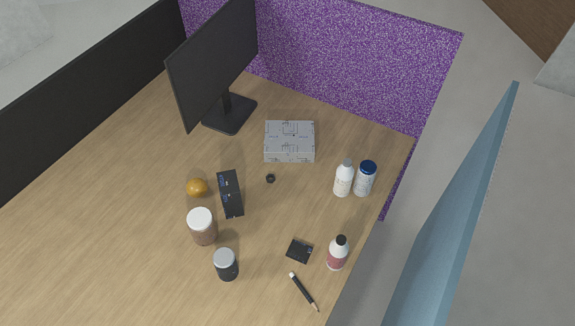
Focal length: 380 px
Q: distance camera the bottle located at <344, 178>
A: ~1.26 metres.
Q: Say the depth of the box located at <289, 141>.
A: ~1.43 metres.
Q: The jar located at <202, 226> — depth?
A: ~1.15 metres.
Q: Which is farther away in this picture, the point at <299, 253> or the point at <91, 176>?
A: The point at <91, 176>.
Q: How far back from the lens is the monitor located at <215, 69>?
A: ~1.37 metres.
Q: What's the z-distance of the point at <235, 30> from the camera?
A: ~1.40 metres.
